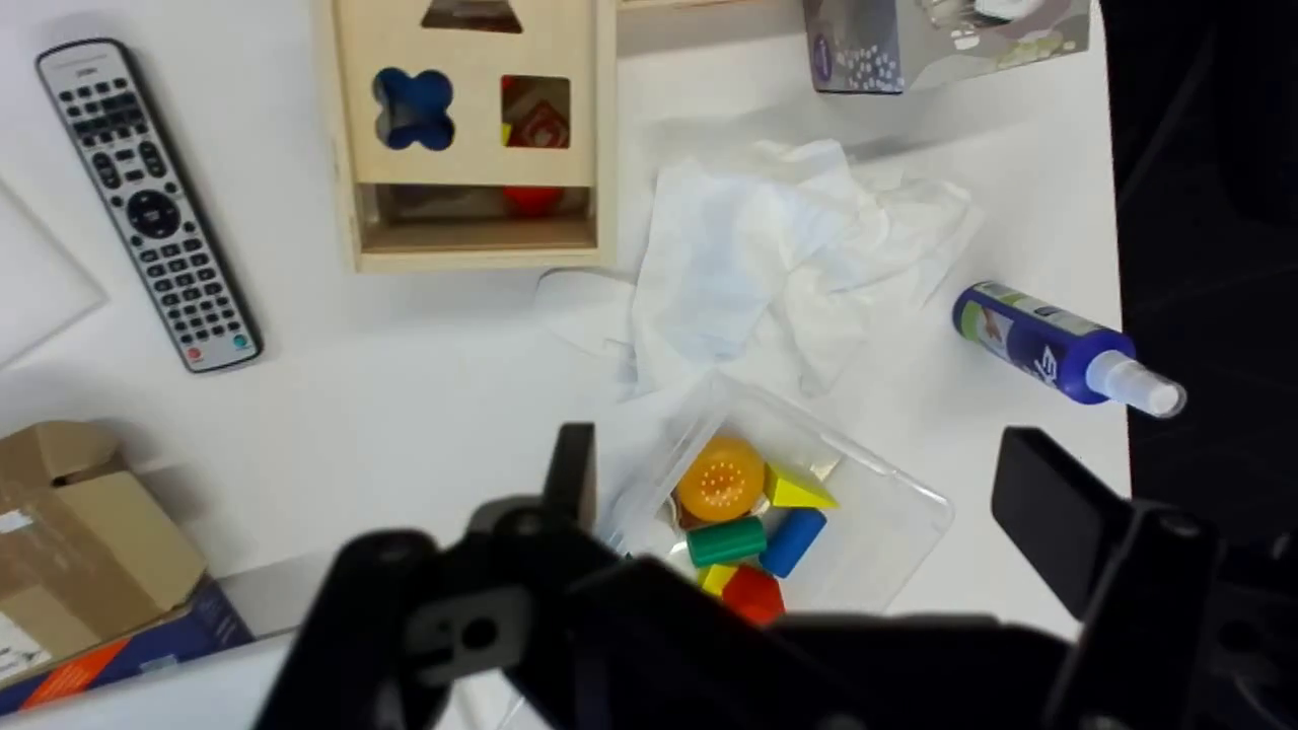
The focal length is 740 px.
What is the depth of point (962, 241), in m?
0.577
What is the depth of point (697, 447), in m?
0.559
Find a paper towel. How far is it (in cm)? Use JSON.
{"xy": [761, 253], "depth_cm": 51.0}
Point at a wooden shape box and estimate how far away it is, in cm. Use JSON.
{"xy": [465, 228], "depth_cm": 42.5}
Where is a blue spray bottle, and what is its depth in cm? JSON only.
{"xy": [1055, 344], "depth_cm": 47.7}
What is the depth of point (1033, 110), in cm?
55.3
